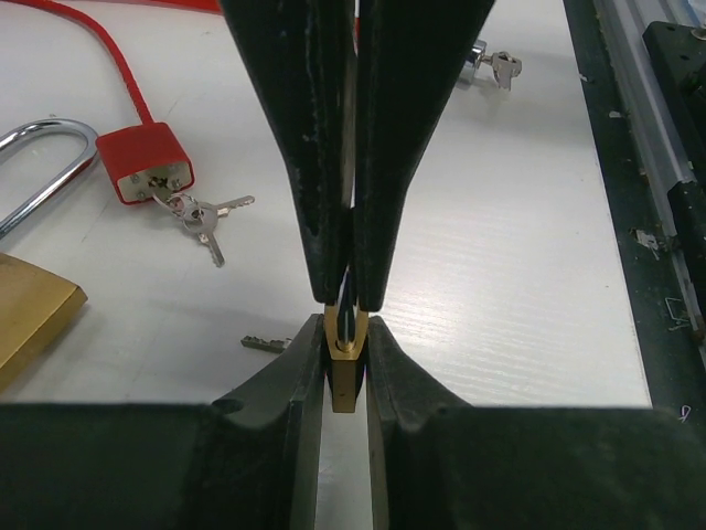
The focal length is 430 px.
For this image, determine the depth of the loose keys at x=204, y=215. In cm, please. Roughly 19.0 cm from the viewpoint.
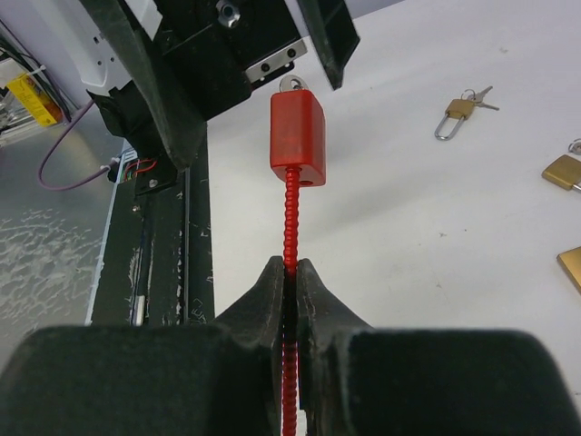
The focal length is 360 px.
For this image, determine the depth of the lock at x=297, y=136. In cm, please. Roughly 13.5 cm from the viewpoint.
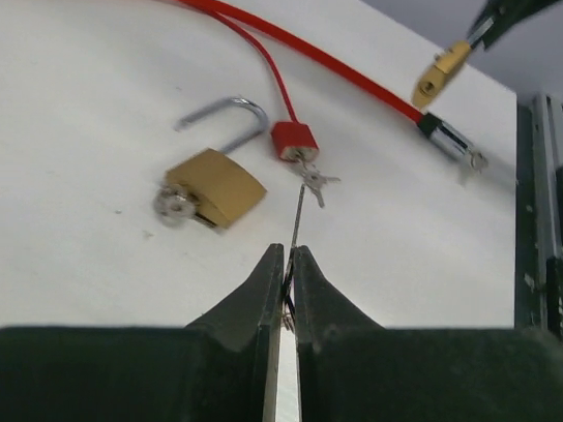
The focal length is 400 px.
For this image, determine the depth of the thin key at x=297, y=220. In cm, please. Roughly 30.3 cm from the viewpoint.
